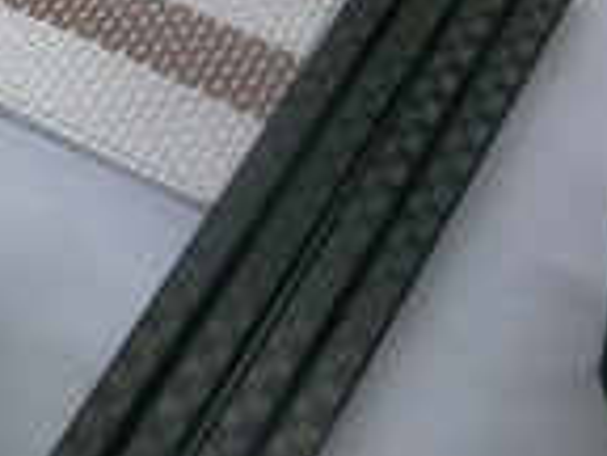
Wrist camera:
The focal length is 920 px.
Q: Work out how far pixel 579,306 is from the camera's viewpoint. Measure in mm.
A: 111
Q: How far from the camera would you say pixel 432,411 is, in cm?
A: 10.3
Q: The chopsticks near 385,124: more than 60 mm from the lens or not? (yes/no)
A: yes
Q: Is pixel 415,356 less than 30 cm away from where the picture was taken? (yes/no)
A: yes
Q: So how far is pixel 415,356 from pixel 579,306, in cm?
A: 2.0
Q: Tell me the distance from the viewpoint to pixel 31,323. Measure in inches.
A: 4.0
